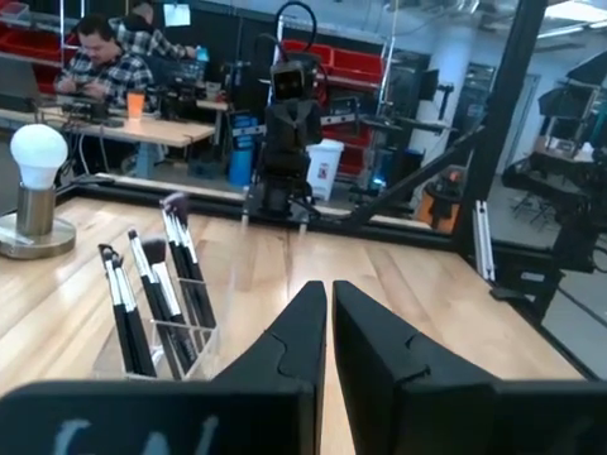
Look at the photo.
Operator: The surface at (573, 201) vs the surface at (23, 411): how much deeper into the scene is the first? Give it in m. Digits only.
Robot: 0.76
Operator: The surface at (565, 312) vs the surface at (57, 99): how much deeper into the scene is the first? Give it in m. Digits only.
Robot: 0.72
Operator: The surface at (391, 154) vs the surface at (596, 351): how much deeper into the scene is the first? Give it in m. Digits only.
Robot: 1.48
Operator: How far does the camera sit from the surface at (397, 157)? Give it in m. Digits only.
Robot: 3.66
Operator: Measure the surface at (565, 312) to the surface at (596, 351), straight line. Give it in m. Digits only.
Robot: 0.45
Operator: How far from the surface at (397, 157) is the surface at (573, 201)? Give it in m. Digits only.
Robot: 2.94
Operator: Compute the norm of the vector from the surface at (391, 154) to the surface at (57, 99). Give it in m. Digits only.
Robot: 2.66
